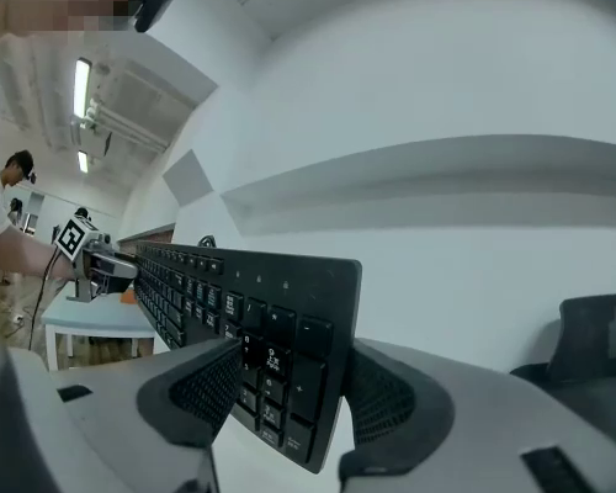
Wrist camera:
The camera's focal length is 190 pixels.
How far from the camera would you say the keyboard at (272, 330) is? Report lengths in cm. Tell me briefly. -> The range from the camera to the keyboard at (272, 330) is 9.9cm.
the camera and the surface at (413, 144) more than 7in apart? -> Yes
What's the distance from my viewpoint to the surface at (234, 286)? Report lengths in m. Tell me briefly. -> The surface at (234, 286) appears at a camera distance of 0.110m.
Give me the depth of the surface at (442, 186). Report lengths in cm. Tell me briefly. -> The distance from the camera to the surface at (442, 186) is 46.4cm.
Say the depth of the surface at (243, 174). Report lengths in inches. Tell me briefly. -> The surface at (243, 174) is at a depth of 26.5in.
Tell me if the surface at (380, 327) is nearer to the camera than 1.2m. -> Yes
